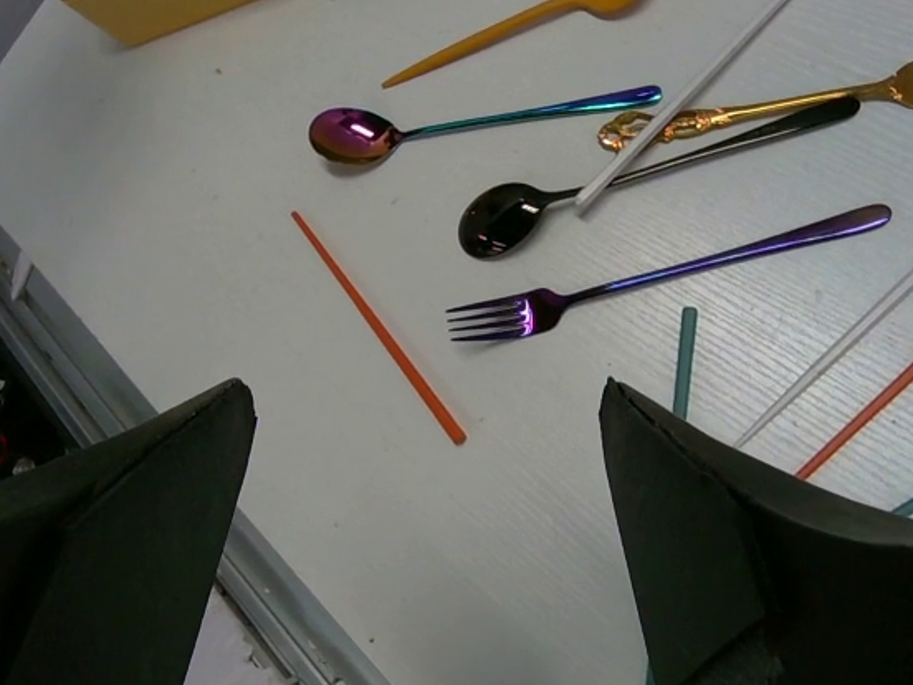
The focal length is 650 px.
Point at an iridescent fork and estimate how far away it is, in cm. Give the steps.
Position in the image: (531, 313)
Edges: (452, 331), (882, 226)
Span in pixels = √((882 − 452)² + (331 − 226)²) = 443 px
True span ≈ 21.3 cm
Distance = focal length × true span / span in pixels = 650 × 21.3 / 443 = 31.3 cm
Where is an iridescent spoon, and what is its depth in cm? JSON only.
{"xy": [351, 136], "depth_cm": 39.1}
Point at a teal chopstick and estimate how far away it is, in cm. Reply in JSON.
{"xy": [687, 343], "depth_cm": 31.0}
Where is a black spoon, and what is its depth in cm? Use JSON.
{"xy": [498, 222], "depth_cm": 35.7}
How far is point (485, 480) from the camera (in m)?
0.334
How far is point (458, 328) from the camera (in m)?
0.358
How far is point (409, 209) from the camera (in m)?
0.390
